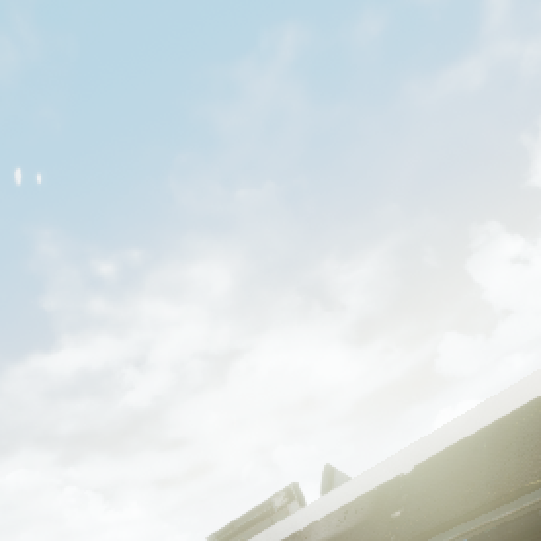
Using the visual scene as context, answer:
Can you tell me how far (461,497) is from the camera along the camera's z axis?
4431 millimetres

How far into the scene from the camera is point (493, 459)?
4467mm

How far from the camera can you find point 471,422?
5286mm

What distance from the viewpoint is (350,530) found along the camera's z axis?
5.34m

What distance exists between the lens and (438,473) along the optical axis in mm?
4939

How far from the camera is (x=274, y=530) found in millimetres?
6787

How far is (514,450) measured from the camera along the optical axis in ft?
14.3

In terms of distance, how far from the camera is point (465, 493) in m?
4.39

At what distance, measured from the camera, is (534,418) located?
4497 mm
